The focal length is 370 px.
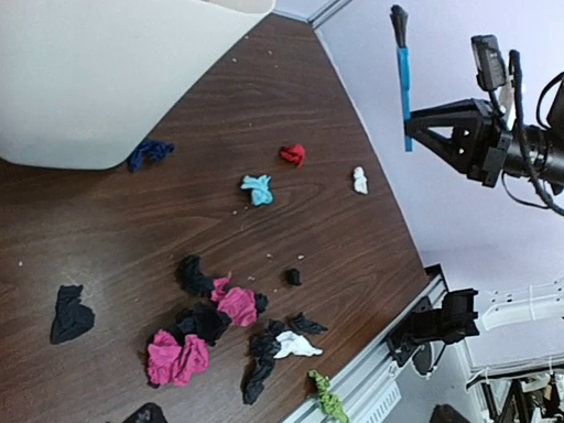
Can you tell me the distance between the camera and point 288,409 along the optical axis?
43.7cm

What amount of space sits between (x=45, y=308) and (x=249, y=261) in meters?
0.264

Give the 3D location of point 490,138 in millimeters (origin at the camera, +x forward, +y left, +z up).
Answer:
(319, -203, 74)

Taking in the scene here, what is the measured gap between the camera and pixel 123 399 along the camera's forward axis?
315 millimetres

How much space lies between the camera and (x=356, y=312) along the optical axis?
1.941ft

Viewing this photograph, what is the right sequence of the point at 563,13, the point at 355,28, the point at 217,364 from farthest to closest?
the point at 355,28
the point at 563,13
the point at 217,364

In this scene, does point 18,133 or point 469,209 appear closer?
point 18,133

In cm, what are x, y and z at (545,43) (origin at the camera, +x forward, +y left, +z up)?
(57.7, -53.6, 35.7)

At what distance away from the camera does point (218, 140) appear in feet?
1.723

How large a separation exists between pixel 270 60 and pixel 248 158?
259 millimetres

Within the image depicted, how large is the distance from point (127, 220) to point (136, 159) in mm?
76

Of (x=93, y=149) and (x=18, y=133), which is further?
(x=93, y=149)

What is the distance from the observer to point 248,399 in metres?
0.403

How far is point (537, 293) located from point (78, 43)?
2.224ft

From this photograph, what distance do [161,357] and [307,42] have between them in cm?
74.9

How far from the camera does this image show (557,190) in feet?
1.115

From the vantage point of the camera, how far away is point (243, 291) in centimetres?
43.1

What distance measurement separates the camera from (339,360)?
52.8 centimetres

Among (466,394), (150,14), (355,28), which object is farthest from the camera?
(355,28)

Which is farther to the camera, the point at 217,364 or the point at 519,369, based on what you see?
the point at 519,369

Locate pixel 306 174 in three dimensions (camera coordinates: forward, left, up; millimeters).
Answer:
(633, -42, 63)

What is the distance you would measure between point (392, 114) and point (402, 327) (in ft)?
1.630

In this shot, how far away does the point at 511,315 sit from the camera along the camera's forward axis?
521mm
